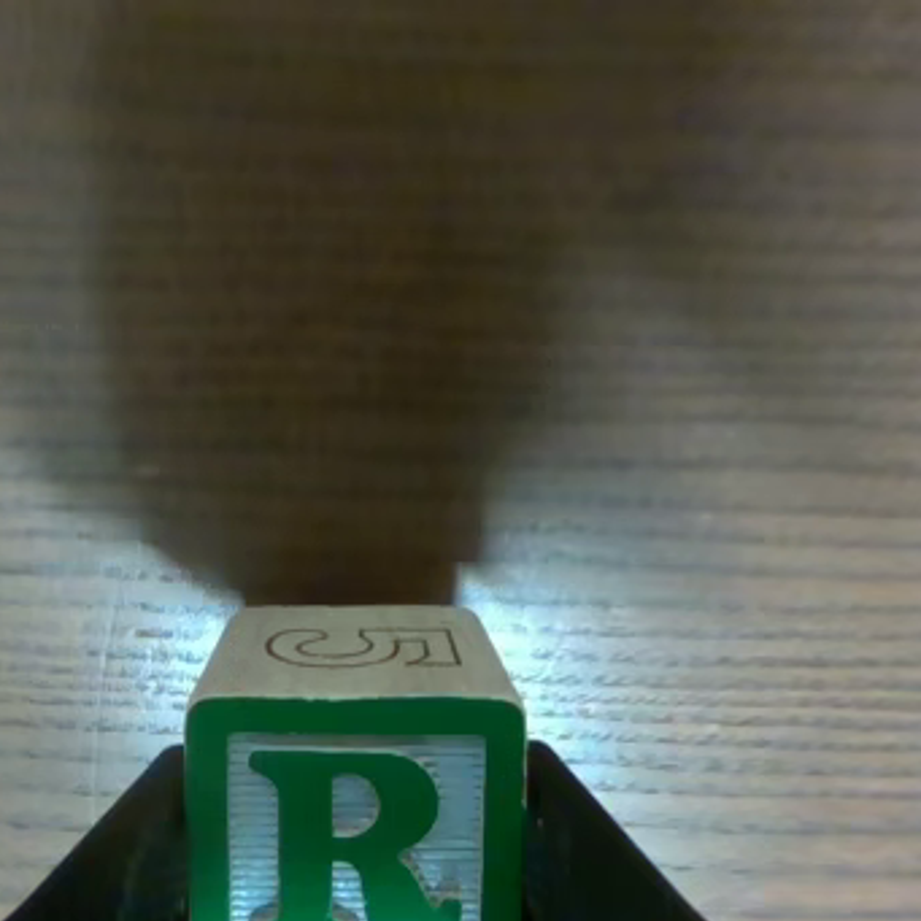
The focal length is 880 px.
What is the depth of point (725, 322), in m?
0.103
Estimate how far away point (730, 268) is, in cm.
10.1
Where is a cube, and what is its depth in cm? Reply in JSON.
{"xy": [352, 771], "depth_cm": 7.6}
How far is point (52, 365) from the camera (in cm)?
10.5
